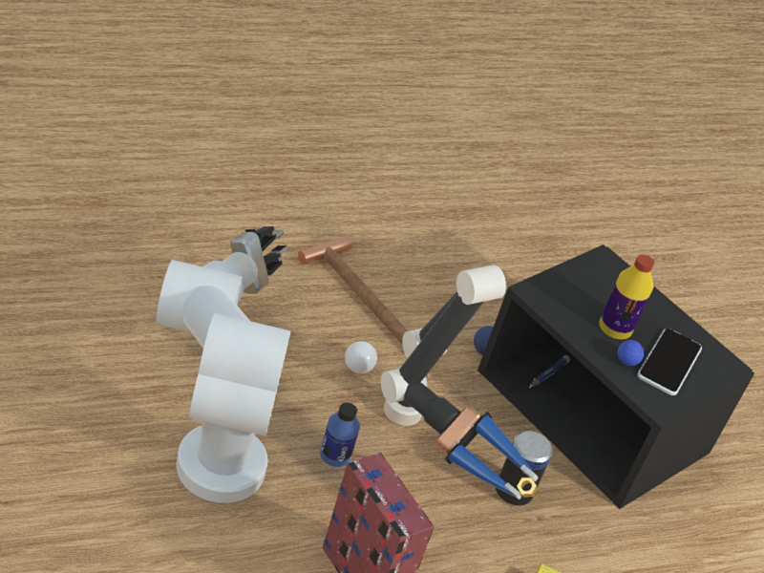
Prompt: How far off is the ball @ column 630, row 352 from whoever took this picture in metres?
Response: 2.26

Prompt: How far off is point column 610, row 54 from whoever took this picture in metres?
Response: 3.45

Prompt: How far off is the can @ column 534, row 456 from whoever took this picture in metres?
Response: 2.21

